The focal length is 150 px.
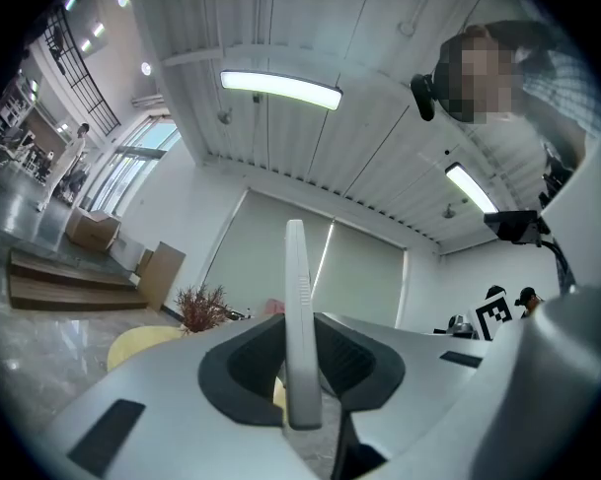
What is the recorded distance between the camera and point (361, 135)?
1.46m

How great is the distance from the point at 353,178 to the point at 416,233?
1.90 m

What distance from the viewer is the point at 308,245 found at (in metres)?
2.55

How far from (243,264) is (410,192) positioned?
2832mm

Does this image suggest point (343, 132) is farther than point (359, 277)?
No

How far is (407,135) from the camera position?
122.3cm

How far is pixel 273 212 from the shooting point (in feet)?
8.65

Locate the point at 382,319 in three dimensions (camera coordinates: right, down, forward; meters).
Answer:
(1.479, 1.441, 2.299)

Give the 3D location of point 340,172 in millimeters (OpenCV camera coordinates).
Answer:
(617, -1025, 2120)

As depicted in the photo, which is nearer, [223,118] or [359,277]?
[223,118]

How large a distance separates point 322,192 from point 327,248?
1.01 metres

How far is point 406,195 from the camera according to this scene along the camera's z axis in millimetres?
1997

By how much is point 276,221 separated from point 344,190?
1304 millimetres

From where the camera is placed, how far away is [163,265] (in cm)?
182.4

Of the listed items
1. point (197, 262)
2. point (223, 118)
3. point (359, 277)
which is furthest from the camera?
point (359, 277)

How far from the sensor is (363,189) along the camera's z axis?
2.26 m

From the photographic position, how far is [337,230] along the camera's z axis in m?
2.73
